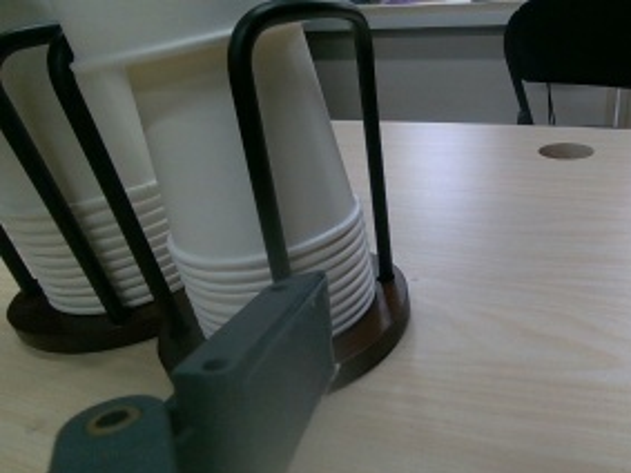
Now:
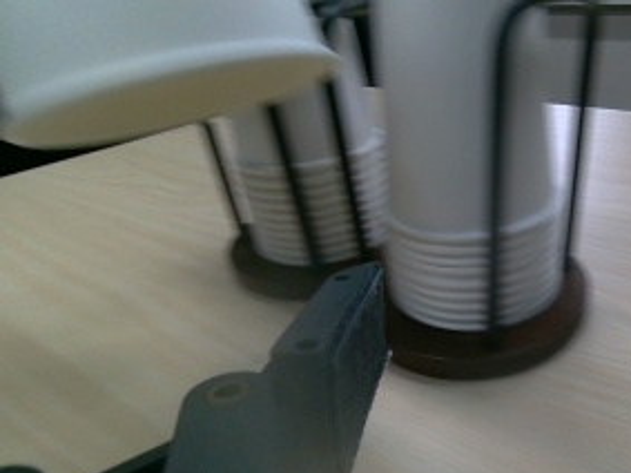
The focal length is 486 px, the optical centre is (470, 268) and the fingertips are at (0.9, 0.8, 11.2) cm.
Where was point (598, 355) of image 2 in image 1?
[420, 360]
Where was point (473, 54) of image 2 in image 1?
[223, 75]
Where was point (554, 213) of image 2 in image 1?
[353, 224]
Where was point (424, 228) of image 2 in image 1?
[211, 256]
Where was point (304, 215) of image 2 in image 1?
[93, 257]
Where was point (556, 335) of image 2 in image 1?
[375, 346]
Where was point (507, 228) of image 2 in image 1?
[300, 246]
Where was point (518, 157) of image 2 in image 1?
[296, 173]
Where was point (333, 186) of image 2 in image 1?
[115, 224]
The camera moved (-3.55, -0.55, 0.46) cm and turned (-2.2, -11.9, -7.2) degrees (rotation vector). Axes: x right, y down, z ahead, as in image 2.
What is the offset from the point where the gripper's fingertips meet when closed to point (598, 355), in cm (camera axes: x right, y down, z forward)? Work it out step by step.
Match in image 1: (420, 360)
Lens distortion: small
Without the rotation = (420, 360) rotated by (2.2, 11.9, 7.2) degrees = (511, 340)
Shift in x = 511 - 598 = -87 px
Pixels from centre = 511 - 470 = 41 px
Depth = (focal length * move right - pixels from centre * move ahead) / shift = (486 * (-3.55) - 41 * 0.46) / (-87) = (-1725.3 - 18.86) / (-87) = -1744.16 / (-87) = 20.0 cm
Right of the camera = (x - centre x) * depth / focal length = (598 - 470) * 20.0 / 486 = 5.3 cm
Down from the camera = (y - centre y) * depth / focal length = (355 - 268) * 20.0 / 486 = 3.6 cm
From the fingertips = (right, down, depth) - fingertips = (5.3, 3.6, 20.0) - (0.9, 0.8, 11.2) = (4.4, 2.8, 8.8) cm
Between the fingers? no
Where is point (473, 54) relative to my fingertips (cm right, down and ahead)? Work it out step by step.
Match in image 1: (223, 75)
Lens distortion: small
Without the rotation = (223, 75) rotated by (2.2, 11.9, 7.2) degrees = (361, 46)
Shift in x = 361 - 473 = -112 px
Pixels from centre = 361 - 470 = -109 px
Depth = (focal length * move right - pixels from centre * move ahead) / shift = (486 * (-3.55) - (-109) * 0.46) / (-112) = (-1725.3 - (-50.14)) / (-112) = -1675.16 / (-112) = 15.0 cm
Right of the camera = (x - centre x) * depth / focal length = (473 - 470) * 15.0 / 486 = 0.1 cm
Down from the camera = (y - centre y) * depth / focal length = (54 - 268) * 15.0 / 486 = -6.6 cm
From the fingertips = (right, down, depth) - fingertips = (0.1, -6.6, 15.0) - (0.9, 0.8, 11.2) = (-0.8, -7.4, 3.8) cm
Between the fingers? no
